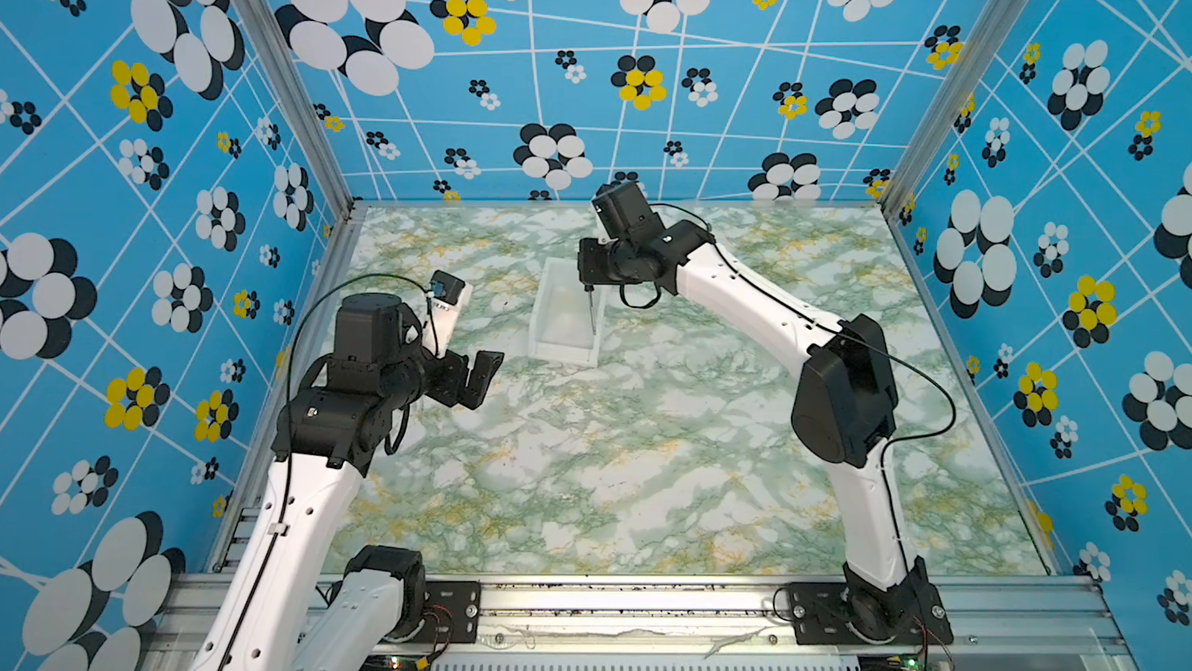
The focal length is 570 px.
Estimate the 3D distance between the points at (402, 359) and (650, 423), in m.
0.455
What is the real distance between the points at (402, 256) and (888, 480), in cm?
90.3
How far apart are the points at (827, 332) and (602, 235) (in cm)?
66.8
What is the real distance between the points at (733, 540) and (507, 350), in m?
0.465
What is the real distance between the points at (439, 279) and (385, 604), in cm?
35.4
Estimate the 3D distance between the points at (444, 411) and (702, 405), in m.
0.423
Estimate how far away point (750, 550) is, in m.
0.802
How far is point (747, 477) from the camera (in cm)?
86.6
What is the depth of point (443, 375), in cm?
65.3
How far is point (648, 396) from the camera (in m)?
0.950
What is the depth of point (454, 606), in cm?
75.1
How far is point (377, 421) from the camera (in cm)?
51.7
